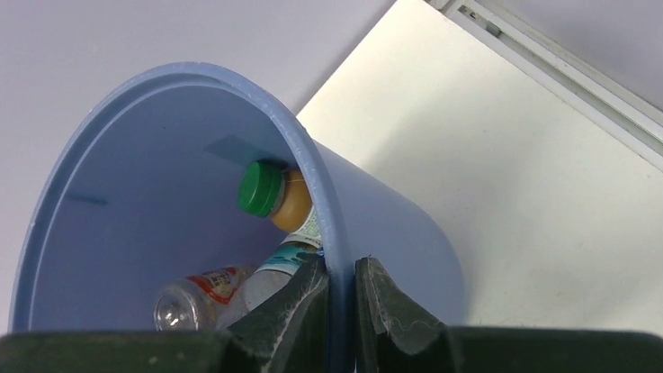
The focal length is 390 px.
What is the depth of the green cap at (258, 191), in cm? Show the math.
Real span: about 3.9 cm
Endpoints: (252, 212), (268, 164)
Apparent span = sqrt((268 - 252)^2 + (212 - 164)^2) = 51 px
Distance from the camera = focal length * real span / apparent span = 390 * 3.9 / 51 = 29.8 cm
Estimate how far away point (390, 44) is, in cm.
47.6
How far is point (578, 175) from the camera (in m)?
0.35
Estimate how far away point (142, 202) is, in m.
0.28
